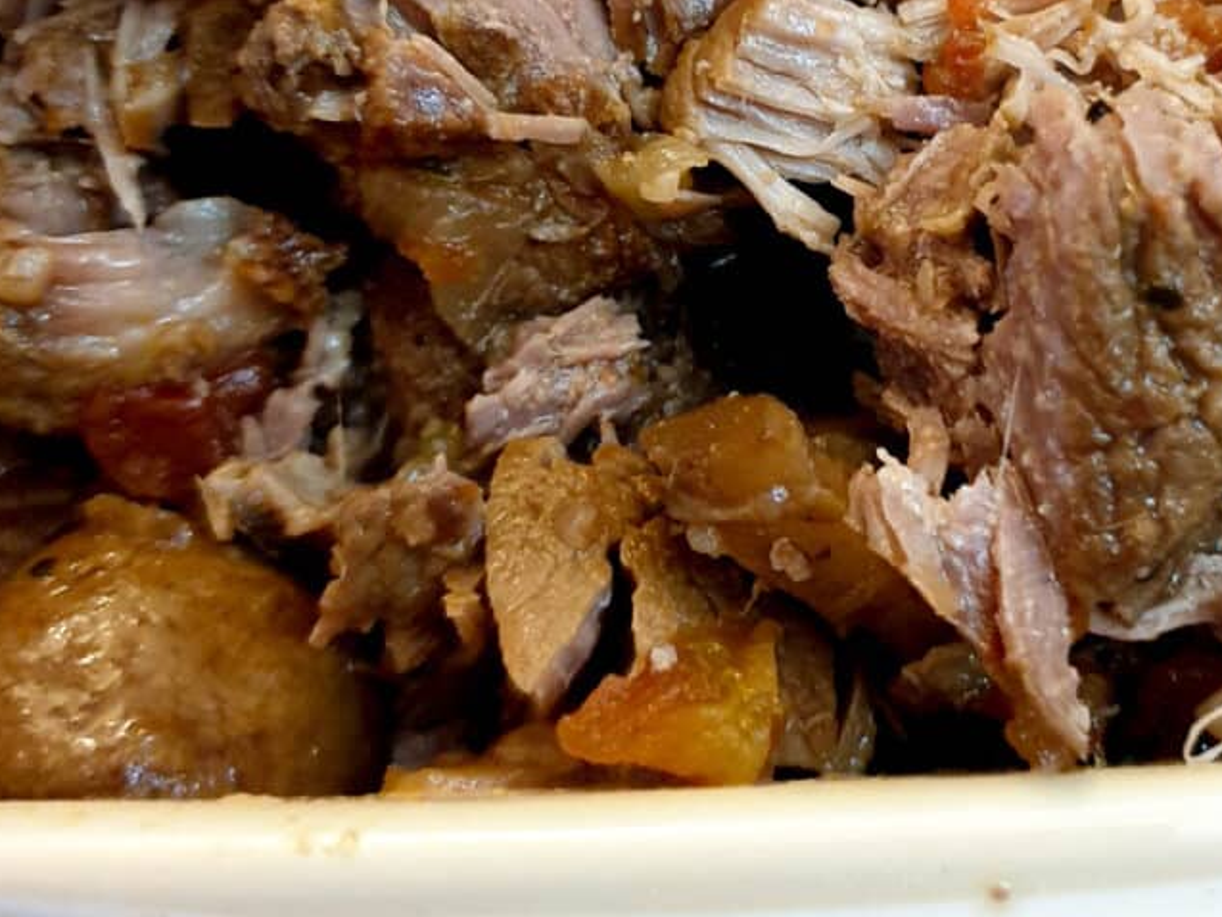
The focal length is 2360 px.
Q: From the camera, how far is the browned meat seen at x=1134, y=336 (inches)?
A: 7.7 inches.
